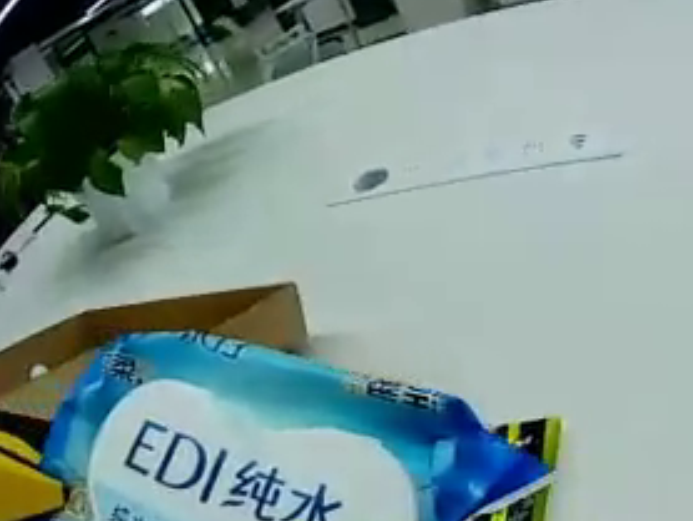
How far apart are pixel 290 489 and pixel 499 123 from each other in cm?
47.1

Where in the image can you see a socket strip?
[469, 165]

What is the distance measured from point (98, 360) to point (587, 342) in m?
0.248

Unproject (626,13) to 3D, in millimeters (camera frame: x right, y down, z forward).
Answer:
(402, -386, 648)

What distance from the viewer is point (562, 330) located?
28.7cm

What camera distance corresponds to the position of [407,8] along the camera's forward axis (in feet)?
9.643

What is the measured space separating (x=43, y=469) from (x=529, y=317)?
27.3cm

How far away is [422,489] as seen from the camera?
0.126 metres

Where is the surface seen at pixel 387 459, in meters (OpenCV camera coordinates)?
(0.010, 0.055, 0.137)

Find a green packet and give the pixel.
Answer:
[534,507]

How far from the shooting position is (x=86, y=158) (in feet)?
2.215

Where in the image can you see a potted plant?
[105, 128]

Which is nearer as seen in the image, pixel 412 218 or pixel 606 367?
pixel 606 367

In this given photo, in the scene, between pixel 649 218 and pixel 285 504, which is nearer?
pixel 285 504

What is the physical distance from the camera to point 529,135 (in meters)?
0.476

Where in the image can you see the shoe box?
(225, 317)

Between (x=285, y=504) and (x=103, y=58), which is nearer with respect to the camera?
(x=285, y=504)

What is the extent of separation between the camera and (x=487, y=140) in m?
0.503

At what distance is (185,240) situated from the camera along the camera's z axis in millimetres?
665

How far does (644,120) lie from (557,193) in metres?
0.131

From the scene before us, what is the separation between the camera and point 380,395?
0.148m
